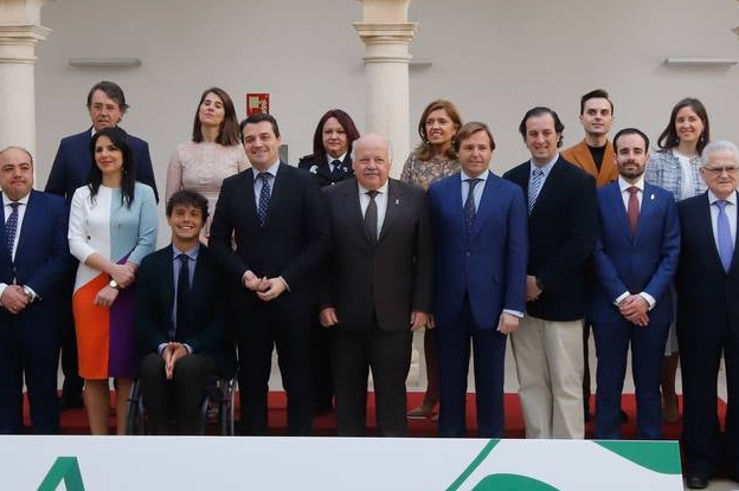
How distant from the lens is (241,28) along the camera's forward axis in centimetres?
1040

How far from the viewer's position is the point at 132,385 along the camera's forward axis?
5.67 meters

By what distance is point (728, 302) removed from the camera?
5.29 m

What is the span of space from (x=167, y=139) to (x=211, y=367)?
5.51 metres

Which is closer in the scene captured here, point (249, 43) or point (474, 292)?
point (474, 292)

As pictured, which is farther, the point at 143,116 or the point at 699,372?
the point at 143,116

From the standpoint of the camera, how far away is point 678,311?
17.9 feet

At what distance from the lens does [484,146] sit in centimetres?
518

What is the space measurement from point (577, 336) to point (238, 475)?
1.81 metres

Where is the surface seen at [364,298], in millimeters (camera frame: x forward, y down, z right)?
(5195, 218, -21)

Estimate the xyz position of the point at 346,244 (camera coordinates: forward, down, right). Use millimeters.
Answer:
(5185, -7, -95)

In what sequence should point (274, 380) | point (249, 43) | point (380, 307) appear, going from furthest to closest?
1. point (249, 43)
2. point (274, 380)
3. point (380, 307)

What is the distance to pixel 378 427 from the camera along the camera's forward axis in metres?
5.41

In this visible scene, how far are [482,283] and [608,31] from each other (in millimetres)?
5653

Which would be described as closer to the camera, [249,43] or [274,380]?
[274,380]

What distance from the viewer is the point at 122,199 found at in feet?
18.2

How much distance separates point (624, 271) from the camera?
5.32m

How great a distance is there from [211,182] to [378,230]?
1214 millimetres

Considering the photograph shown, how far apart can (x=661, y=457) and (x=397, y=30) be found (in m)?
4.15

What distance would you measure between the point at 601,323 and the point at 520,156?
17.0 ft

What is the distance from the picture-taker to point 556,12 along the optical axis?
10.3 metres

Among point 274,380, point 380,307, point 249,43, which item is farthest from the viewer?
point 249,43

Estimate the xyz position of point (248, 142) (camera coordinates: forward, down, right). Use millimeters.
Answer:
(5230, -433, -509)
